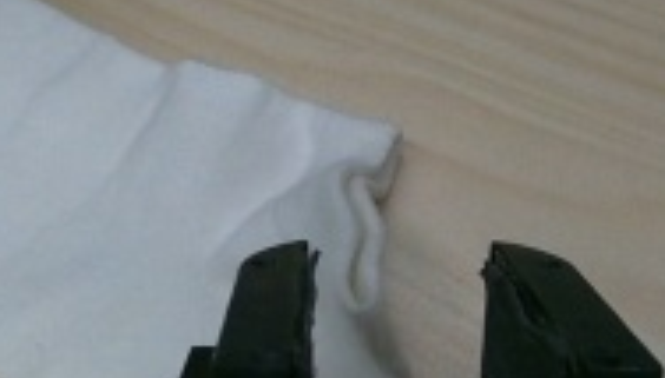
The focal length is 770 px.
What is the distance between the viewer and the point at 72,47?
0.618ft

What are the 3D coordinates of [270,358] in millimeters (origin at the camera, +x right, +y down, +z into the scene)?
(-6, 17, 74)

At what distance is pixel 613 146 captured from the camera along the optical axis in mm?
164

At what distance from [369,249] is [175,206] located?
0.043 metres

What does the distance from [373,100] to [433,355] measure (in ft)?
0.207

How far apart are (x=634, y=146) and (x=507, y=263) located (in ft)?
0.271

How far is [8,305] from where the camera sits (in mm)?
153

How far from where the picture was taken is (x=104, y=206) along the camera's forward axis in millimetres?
165

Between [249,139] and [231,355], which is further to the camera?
[249,139]

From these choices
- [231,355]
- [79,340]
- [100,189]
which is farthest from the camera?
[100,189]

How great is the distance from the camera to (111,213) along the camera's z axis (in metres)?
0.164

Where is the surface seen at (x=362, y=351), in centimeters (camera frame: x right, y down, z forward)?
(0.5, 2.9, 13.3)

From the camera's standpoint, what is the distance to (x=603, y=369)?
0.232 ft

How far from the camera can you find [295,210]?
0.510 feet

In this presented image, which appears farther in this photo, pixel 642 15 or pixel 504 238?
pixel 642 15

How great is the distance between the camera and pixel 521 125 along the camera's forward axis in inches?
6.65

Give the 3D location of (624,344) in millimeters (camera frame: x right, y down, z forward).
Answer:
(29, 15, 75)

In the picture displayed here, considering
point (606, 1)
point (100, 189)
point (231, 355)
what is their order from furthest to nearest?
1. point (606, 1)
2. point (100, 189)
3. point (231, 355)

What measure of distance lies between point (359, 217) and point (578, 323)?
0.076 m

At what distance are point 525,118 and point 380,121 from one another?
0.032 meters

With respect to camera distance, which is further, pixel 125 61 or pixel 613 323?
pixel 125 61

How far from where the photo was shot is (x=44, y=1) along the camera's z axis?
20.4 centimetres

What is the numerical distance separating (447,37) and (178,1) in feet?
0.226
